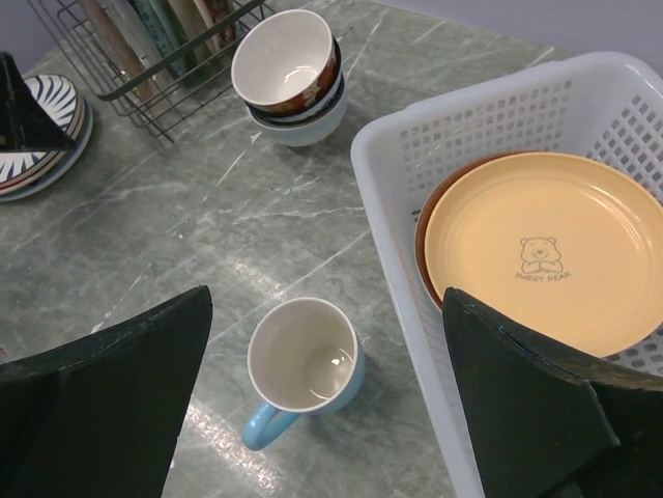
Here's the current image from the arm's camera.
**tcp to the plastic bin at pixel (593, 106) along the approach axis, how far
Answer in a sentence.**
The axial distance from the jaws to the plastic bin at pixel (593, 106) is 0.263 meters.

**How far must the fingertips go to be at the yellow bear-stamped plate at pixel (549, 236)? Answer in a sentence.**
From the end effector fingertips to the yellow bear-stamped plate at pixel (549, 236) it is 0.296 meters.

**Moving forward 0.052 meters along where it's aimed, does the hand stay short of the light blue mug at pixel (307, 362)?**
yes

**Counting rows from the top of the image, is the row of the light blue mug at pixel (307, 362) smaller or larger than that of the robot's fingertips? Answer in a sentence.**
The row number is larger for the light blue mug at pixel (307, 362).

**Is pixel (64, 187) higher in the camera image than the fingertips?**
Yes.

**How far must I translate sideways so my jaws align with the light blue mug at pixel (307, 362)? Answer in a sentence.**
The arm's lateral step to align the jaws with the light blue mug at pixel (307, 362) is 0.025 meters left.

